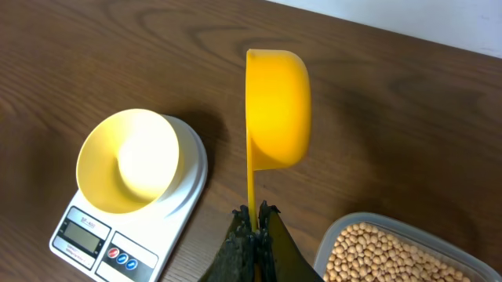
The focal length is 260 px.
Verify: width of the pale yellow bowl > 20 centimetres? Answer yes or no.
No
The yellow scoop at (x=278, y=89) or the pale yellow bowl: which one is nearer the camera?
The yellow scoop
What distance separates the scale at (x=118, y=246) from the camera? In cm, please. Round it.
31 centimetres
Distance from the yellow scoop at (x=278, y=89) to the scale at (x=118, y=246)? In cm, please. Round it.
30 centimetres
